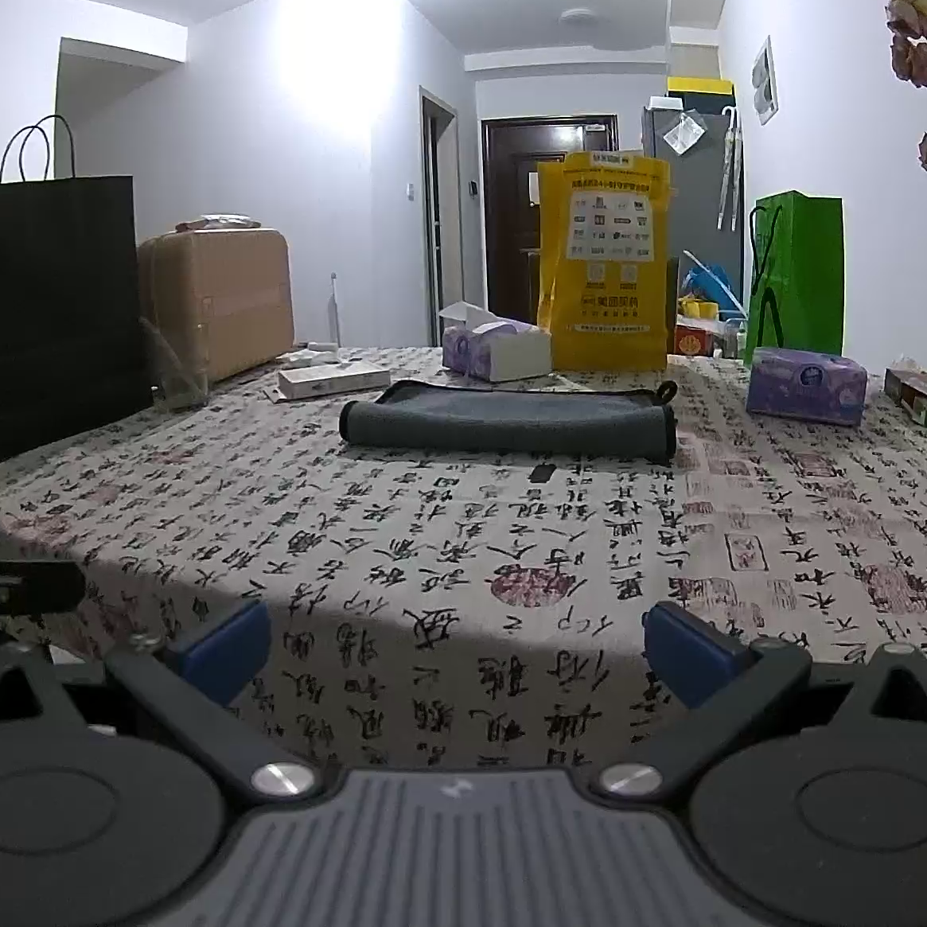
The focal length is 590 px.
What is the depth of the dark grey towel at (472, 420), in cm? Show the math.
Physical size ≈ 29.0 cm
Edge pixels: (340, 420), (675, 422)
Apparent size = √((675 - 340)² + (422 - 420)²) = 335 px
Depth = focal length · physical size / apparent size = 590 · 29.0 / 335 = 51.1 cm
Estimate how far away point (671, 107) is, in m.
2.748
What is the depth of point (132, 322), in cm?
67.0
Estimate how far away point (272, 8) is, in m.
2.648
